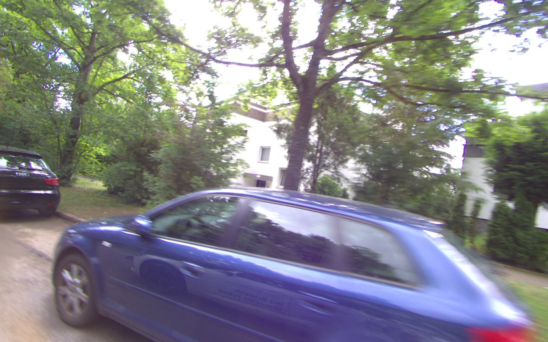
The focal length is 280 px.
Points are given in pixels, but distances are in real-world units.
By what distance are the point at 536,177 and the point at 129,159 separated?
12.1m

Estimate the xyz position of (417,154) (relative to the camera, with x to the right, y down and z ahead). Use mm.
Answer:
(2374, -395, 4698)

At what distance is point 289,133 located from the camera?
1201 cm

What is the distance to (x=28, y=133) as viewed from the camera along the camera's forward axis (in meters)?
11.1

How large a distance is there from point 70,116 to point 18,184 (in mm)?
4510

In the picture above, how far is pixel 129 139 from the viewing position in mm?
8823

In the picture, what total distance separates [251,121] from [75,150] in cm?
1219

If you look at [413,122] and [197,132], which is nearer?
[413,122]

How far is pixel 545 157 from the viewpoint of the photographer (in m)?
7.61

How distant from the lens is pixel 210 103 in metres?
8.35

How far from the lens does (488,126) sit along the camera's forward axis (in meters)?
6.79

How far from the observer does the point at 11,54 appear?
8773 millimetres

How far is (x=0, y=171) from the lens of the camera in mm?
5129

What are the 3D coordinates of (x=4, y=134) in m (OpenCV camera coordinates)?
(-11.61, -1.82, 12.06)

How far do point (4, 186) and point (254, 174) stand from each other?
14788 mm

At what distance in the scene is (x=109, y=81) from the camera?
36.1ft

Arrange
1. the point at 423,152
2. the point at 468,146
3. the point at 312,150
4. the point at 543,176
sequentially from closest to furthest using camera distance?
the point at 423,152
the point at 543,176
the point at 312,150
the point at 468,146

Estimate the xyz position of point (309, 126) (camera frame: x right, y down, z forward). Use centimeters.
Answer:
(73, -108, 605)

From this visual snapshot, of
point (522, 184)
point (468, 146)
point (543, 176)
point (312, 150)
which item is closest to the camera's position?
point (543, 176)

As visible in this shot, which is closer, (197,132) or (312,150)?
(197,132)

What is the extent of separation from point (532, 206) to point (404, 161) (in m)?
6.87

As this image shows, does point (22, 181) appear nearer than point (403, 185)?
No

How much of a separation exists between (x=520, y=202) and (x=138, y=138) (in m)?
11.3
